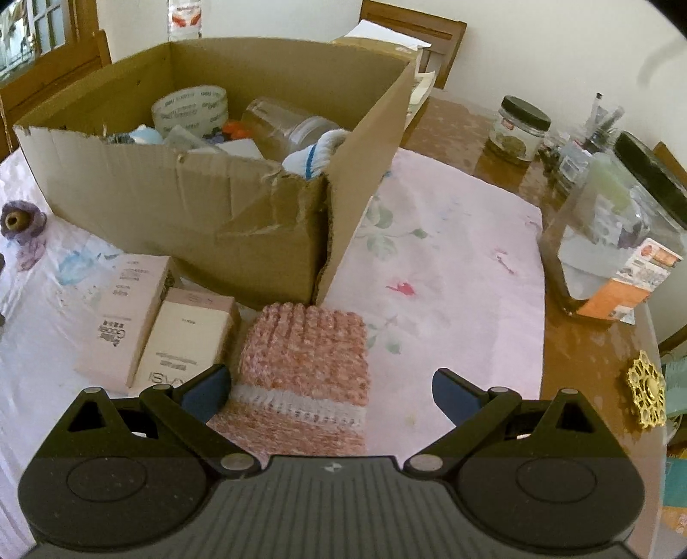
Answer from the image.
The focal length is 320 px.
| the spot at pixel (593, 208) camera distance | 18.3 cm |
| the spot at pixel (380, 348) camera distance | 18.1 cm |
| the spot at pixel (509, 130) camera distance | 32.0 cm |
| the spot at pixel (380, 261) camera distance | 21.8 cm |
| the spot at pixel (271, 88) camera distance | 27.5 cm |
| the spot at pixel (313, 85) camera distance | 26.0 cm |
